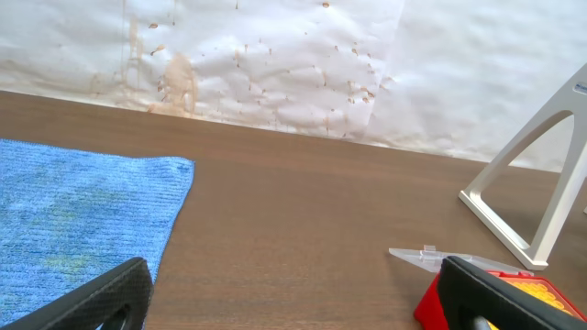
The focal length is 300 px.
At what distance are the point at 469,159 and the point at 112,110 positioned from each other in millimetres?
780

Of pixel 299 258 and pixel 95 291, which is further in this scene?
pixel 299 258

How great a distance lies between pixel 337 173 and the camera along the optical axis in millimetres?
521

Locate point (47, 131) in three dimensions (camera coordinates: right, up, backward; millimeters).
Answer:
(-369, 53, -454)

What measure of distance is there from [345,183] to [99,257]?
0.353 metres

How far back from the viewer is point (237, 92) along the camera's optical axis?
59.0 centimetres

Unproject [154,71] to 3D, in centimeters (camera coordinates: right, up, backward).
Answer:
(-25.0, 17.8, -55.9)

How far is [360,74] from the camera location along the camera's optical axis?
0.594 metres

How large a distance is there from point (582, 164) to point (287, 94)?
45.4 cm

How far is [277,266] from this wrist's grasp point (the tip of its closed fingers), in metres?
0.234

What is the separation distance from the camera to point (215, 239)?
333 mm

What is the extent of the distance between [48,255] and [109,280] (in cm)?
26.2

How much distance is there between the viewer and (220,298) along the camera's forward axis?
0.894 ft

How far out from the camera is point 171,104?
0.590m

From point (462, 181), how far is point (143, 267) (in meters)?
0.639

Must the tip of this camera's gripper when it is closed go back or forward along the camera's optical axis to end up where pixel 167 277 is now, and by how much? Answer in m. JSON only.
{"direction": "forward", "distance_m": 0.184}

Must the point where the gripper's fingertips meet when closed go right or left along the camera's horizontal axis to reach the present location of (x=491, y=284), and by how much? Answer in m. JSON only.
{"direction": "right", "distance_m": 0.050}

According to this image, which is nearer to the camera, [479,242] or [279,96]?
[479,242]

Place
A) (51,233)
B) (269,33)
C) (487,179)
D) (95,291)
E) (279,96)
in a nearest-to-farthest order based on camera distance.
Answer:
1. (95,291)
2. (51,233)
3. (487,179)
4. (269,33)
5. (279,96)

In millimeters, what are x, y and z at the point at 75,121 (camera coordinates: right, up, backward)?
(-356, 75, -496)

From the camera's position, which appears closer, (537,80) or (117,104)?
(117,104)

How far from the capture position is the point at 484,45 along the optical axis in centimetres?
59.3

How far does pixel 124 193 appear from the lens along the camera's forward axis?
1.196ft

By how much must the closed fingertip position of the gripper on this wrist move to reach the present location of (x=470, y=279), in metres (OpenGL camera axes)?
(0.048, 0.006, 0.020)

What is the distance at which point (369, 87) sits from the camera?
0.608m

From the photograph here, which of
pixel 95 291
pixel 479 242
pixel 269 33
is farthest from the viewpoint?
pixel 269 33

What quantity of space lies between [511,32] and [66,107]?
0.863m
